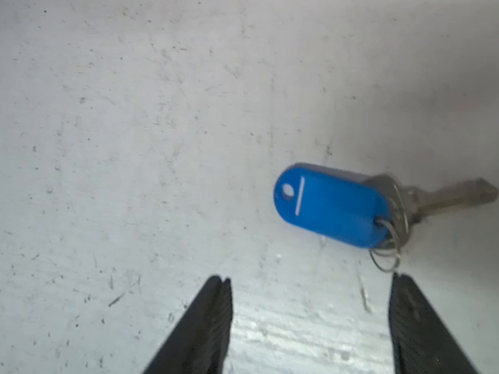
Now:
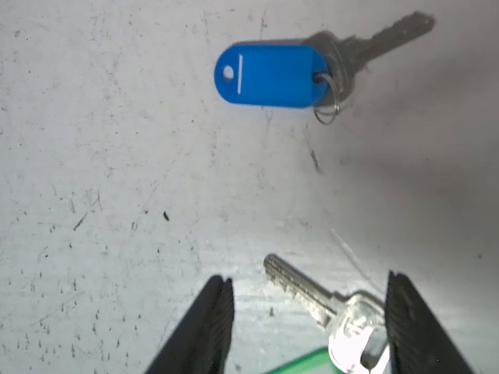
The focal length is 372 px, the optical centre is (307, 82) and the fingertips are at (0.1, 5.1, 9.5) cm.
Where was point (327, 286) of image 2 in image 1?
out of view
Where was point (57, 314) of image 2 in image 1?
out of view
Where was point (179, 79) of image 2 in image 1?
[237, 183]
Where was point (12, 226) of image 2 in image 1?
[46, 286]
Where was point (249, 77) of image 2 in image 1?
[309, 202]
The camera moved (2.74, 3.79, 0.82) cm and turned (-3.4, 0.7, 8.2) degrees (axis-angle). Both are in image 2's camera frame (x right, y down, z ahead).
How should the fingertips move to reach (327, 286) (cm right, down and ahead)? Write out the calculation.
In image 1: out of view, so can't triangulate
Estimated depth ≈ 13.8 cm
Right of the camera ≈ 0.8 cm
Down from the camera ≈ 7.0 cm
Offset = (right, down, depth) - fingertips = (0.8, 7.0, 13.8) - (0.1, 5.1, 9.5) = (0.7, 1.9, 4.3) cm
Is that point where the fingertips would close? no
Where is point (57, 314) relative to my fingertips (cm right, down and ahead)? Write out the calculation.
In image 1: out of view, so can't triangulate
Estimated depth ≈ 18.0 cm
Right of the camera ≈ -12.2 cm
Down from the camera ≈ 10.5 cm
Offset = (right, down, depth) - fingertips = (-12.2, 10.5, 18.0) - (0.1, 5.1, 9.5) = (-12.3, 5.4, 8.5) cm
Is that point where the fingertips would close? no
